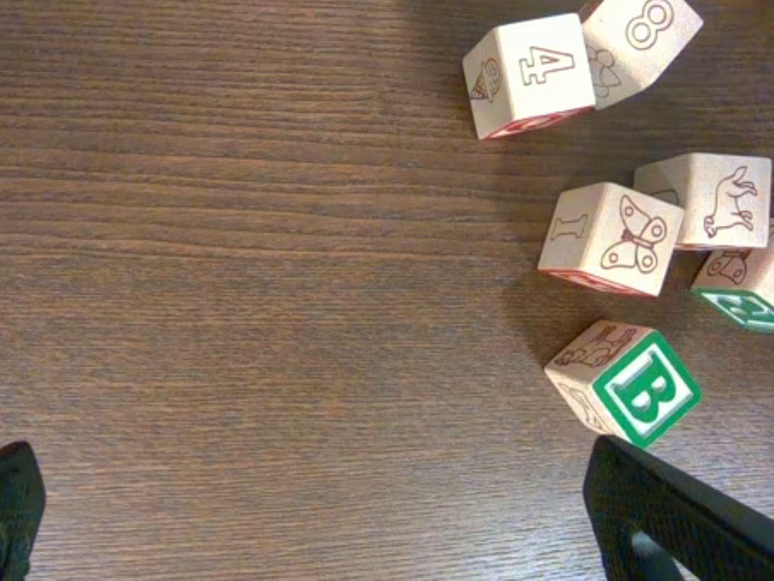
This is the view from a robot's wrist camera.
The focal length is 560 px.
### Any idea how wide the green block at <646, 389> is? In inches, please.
1.1 inches

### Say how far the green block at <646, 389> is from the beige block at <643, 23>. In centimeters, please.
11.9 centimeters

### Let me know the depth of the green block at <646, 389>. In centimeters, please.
18.0 centimeters

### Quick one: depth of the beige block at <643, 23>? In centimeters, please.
17.8 centimeters

